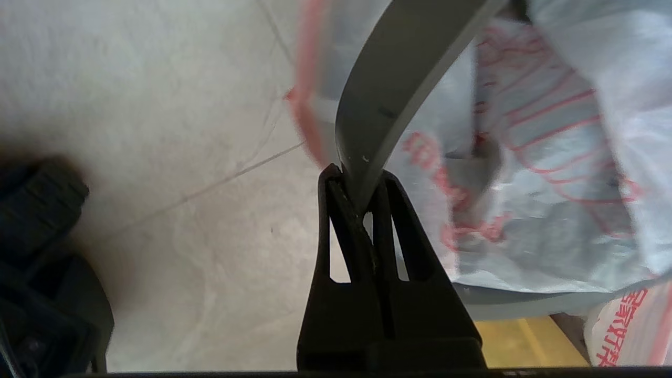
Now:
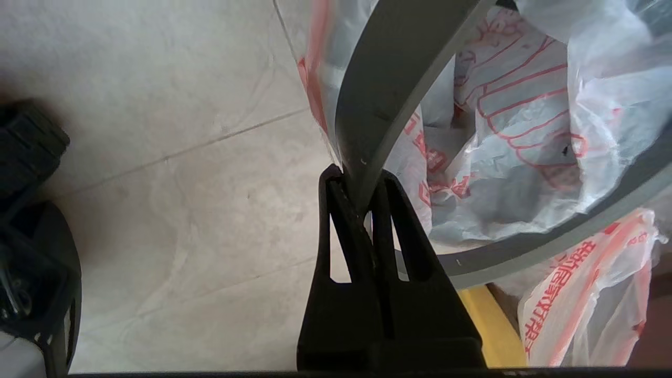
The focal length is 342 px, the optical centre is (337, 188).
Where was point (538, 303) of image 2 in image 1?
[610, 328]
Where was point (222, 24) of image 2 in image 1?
[225, 60]
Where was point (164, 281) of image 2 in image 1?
[196, 322]
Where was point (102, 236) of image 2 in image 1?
[131, 282]
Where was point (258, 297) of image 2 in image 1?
[293, 334]
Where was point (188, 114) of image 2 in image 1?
[201, 153]
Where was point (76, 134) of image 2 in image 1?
[97, 184]
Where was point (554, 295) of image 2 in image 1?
[628, 317]
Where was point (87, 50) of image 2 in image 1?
[99, 102]
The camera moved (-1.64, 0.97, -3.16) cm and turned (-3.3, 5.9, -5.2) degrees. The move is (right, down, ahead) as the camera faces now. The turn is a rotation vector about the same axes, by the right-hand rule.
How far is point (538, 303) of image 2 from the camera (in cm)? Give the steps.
Same point in image 1: (610, 328)
Lens distortion: small
Without the rotation = (610, 328) rotated by (3.3, -5.9, 5.2) degrees = (540, 317)
Shift in y = 317 − 303 = 14 px
Pixels from centre = 317 − 188 = 129 px
Depth = (focal length × move down − pixels from centre × move ahead) / shift = (342 × 0.97 − 129 × (-3.16)) / 14 = (331.74 − (-407.64)) / 14 = 739.38 / 14 = 52.8 cm
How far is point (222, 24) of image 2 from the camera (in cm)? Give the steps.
Same point in image 1: (225, 60)
Lens distortion: small
Without the rotation = (225, 60) rotated by (3.3, -5.9, 5.2) degrees = (195, 19)
Shift in x = 195 − 222 = -27 px
Pixels from centre = 195 − 337 = -142 px
Depth = (focal length × move right − pixels from centre × move ahead) / shift = (342 × (-1.64) − (-142) × (-3.16)) / (-27) = (-560.88 − 448.72) / (-27) = -1009.6 / (-27) = 37.4 cm
